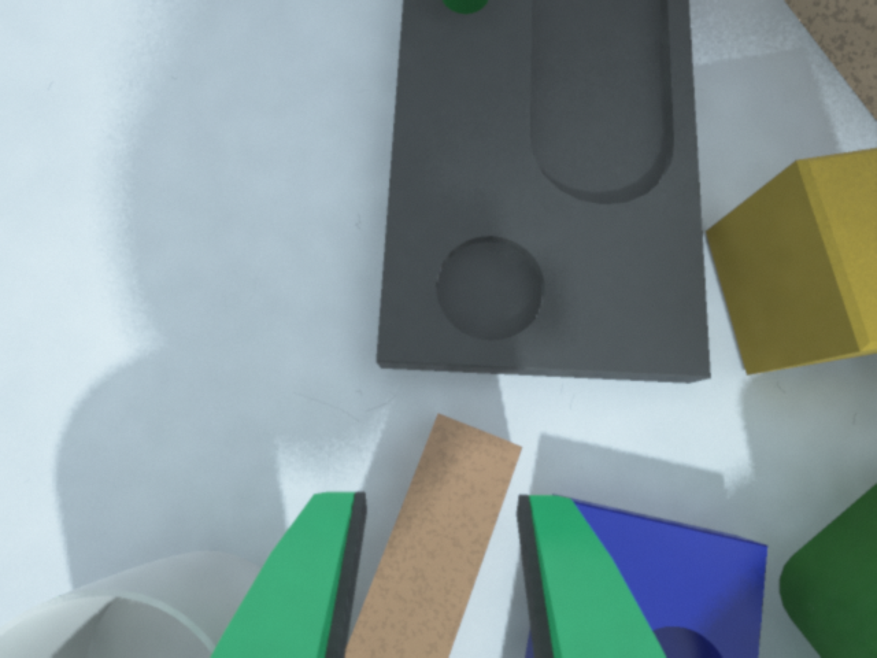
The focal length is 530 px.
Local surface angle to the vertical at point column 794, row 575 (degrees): 0
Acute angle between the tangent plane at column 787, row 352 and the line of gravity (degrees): 0
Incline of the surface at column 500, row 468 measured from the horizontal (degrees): 0
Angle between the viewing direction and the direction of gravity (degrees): 12
